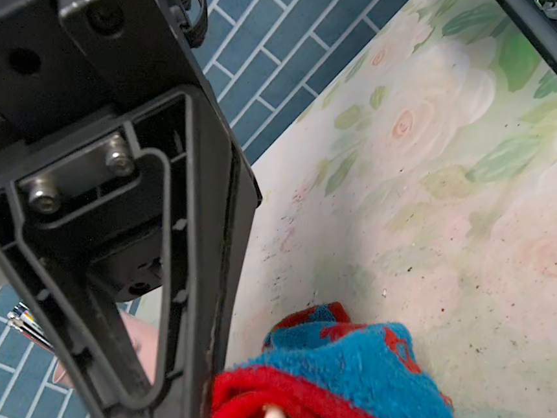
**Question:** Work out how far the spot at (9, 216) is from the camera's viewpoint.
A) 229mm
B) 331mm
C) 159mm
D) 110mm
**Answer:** D

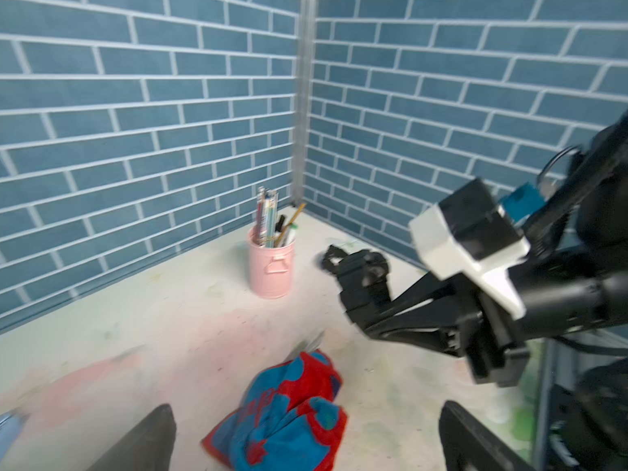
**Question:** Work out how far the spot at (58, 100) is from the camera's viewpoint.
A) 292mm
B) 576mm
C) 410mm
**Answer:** C

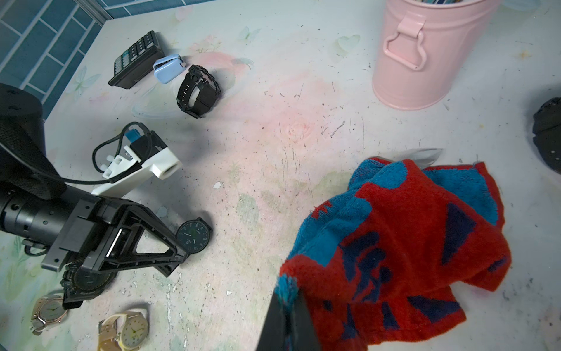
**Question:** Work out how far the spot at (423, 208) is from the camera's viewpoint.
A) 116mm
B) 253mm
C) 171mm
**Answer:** C

